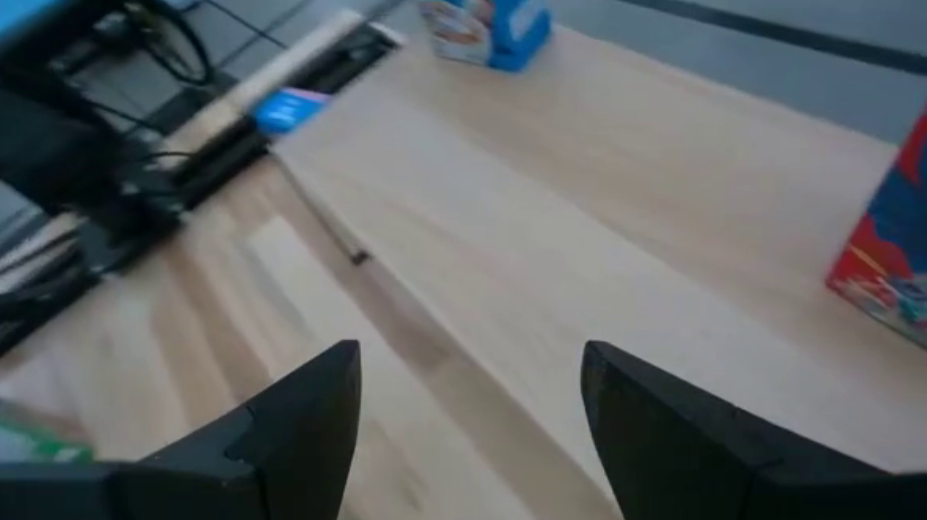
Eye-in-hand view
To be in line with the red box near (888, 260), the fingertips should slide 0.136m to the right.
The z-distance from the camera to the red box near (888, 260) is 0.160m.
